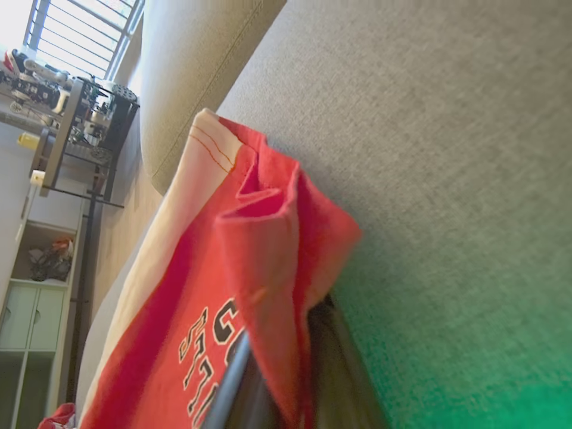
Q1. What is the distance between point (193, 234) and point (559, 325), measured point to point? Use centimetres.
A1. ~12.8cm

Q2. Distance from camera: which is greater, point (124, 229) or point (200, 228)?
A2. That's point (124, 229).

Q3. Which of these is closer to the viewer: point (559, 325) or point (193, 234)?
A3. Point (559, 325) is the nearer one.

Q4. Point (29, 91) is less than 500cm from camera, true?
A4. yep

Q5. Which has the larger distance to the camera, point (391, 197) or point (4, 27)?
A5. Point (4, 27), by depth.

